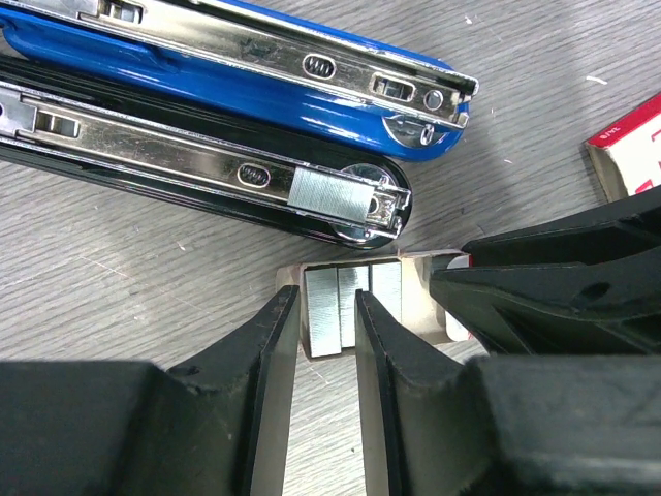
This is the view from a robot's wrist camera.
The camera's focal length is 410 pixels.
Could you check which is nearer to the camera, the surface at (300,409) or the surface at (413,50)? The surface at (413,50).
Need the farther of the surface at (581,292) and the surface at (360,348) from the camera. The surface at (360,348).
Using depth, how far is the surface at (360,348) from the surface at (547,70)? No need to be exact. About 0.13 m.
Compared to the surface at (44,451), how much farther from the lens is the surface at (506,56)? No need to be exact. About 0.13 m.
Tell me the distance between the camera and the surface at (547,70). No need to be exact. About 0.16 m.
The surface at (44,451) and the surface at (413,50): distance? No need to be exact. About 0.16 m.
